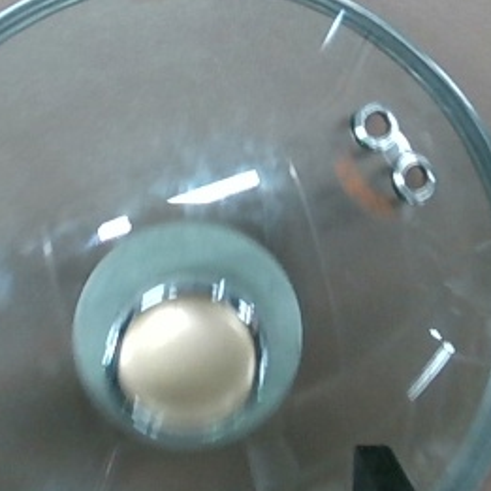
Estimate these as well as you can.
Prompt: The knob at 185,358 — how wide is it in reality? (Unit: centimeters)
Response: 3.9 centimeters

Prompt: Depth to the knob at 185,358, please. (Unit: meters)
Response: 0.205 meters

